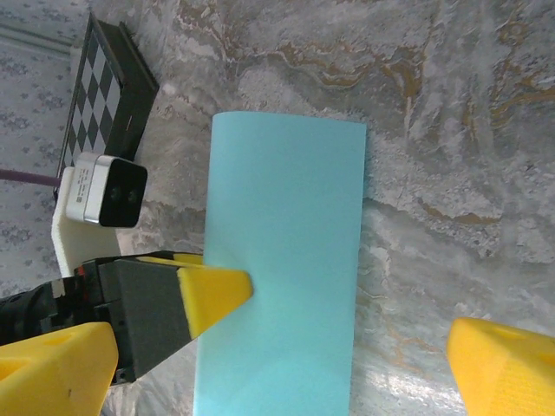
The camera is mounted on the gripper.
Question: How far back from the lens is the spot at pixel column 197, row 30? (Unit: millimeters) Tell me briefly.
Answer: 347 mm or so.

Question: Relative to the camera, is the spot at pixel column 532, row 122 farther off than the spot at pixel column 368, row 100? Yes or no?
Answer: No

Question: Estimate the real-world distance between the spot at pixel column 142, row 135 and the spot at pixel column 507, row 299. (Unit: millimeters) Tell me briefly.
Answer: approx 433 mm

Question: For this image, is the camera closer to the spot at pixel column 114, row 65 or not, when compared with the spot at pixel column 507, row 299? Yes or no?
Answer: No

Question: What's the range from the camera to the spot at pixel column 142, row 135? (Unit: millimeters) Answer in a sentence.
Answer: The spot at pixel column 142, row 135 sits about 448 mm away.

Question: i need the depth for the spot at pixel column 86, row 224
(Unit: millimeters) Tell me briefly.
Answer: Roughly 212 mm from the viewpoint.

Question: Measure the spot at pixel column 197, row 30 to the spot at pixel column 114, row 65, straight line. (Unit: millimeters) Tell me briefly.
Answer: Roughly 131 mm in a straight line.

